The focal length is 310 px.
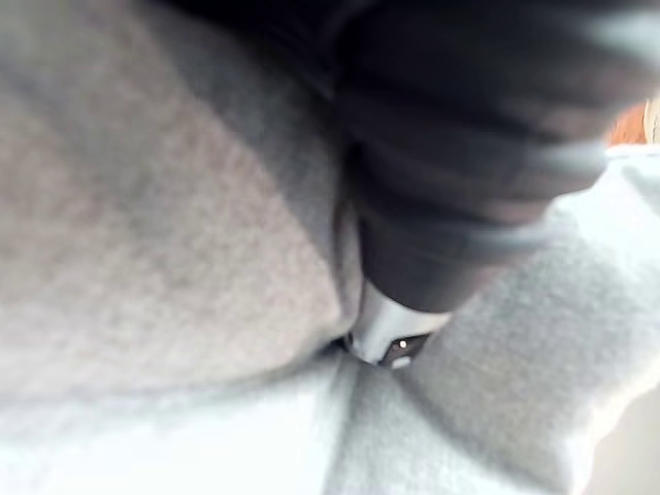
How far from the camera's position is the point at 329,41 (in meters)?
0.05

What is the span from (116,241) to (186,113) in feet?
0.09

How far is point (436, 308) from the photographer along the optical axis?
7.3cm

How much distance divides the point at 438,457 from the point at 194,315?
82 millimetres

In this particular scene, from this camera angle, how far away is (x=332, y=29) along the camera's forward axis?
4.5cm

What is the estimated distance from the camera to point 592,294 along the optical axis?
0.08 meters

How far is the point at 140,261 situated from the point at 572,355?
10.1 cm

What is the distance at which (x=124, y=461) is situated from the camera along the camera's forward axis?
0.06m

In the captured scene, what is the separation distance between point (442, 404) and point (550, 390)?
0.03 meters

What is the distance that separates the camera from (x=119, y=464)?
6.3cm

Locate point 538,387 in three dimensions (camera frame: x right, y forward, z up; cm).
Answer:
(5.1, 7.9, -3.3)

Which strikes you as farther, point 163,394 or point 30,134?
point 163,394

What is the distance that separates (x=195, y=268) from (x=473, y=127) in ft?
0.19

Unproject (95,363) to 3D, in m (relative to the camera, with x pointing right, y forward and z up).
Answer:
(-0.048, 0.061, -0.021)

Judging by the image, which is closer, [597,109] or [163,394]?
[597,109]

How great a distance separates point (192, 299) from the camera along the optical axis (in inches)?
2.67

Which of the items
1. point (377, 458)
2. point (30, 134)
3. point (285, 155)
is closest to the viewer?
point (30, 134)

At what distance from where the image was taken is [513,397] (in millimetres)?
82

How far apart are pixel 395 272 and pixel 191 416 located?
0.06 m

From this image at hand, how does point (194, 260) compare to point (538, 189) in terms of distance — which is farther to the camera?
point (194, 260)

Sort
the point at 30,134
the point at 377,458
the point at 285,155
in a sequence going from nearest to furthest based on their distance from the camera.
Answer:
the point at 30,134, the point at 285,155, the point at 377,458

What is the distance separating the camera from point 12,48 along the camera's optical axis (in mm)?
37

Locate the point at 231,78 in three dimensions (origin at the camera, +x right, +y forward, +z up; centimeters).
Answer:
(-1.7, 5.1, 2.9)
